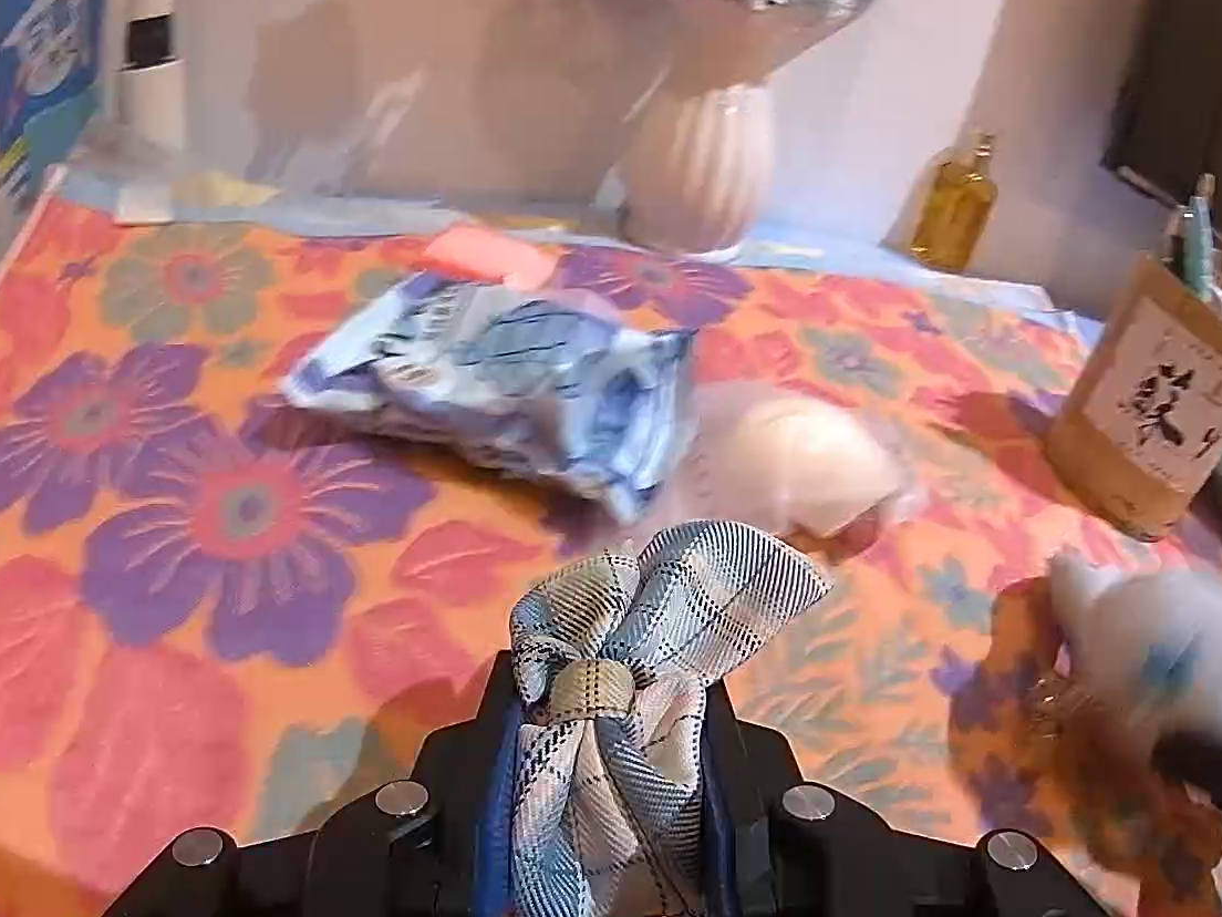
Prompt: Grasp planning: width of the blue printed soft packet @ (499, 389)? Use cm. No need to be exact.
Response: 6 centimetres

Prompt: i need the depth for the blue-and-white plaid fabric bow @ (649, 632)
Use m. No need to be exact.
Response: 0.11 metres

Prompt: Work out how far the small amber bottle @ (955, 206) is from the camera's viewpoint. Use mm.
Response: 491 millimetres

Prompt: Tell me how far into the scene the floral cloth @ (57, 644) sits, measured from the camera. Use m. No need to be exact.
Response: 0.14 metres

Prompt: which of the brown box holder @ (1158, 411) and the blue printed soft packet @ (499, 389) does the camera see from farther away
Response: The brown box holder

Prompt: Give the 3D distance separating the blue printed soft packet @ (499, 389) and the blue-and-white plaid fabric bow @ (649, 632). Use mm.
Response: 113 millimetres

